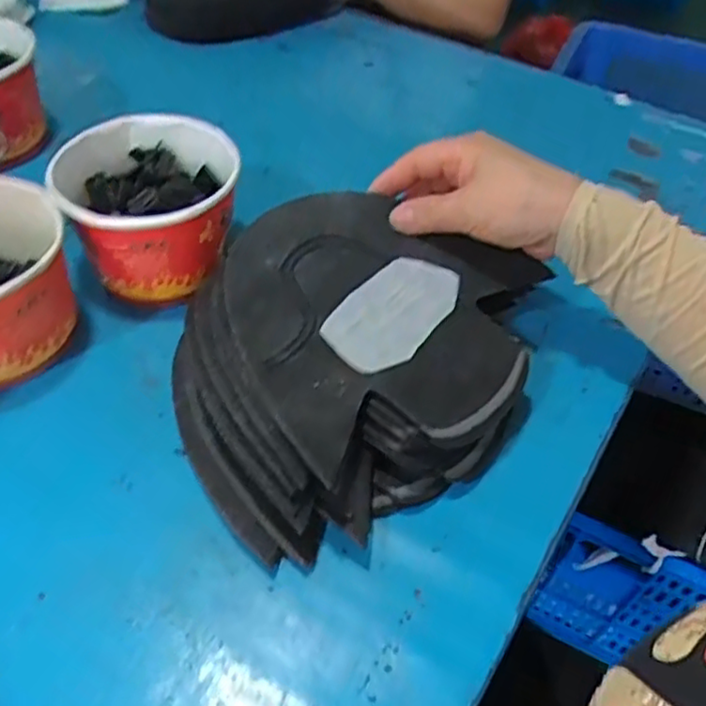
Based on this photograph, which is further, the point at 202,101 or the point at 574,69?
the point at 574,69

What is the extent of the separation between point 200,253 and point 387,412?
0.583 ft

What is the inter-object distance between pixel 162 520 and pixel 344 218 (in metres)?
0.21

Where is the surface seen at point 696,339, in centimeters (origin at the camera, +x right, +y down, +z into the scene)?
(19.1, -0.8, 38.1)

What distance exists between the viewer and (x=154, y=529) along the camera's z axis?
373mm

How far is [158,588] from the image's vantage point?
1.154ft

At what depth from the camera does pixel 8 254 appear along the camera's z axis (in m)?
0.46

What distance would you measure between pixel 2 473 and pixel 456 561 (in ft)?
0.85

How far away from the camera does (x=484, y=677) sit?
33.0 cm

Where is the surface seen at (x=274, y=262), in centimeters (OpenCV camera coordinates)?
(-4.8, -5.5, 41.8)

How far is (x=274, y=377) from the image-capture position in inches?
14.28

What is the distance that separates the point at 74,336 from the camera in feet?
1.50

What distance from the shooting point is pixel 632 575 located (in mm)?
879

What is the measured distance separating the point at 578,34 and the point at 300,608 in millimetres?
1025

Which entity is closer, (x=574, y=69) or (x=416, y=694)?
(x=416, y=694)

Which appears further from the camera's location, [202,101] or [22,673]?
[202,101]

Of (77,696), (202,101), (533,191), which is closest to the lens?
(77,696)

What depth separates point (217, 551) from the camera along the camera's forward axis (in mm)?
365

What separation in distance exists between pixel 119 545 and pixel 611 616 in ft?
2.73

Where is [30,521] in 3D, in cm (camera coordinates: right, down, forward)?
(-17.4, 9.1, 36.9)

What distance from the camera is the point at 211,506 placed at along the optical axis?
0.38m

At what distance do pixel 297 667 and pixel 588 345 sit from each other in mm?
282

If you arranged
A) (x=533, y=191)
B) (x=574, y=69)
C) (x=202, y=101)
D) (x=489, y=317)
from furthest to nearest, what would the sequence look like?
1. (x=574, y=69)
2. (x=202, y=101)
3. (x=489, y=317)
4. (x=533, y=191)
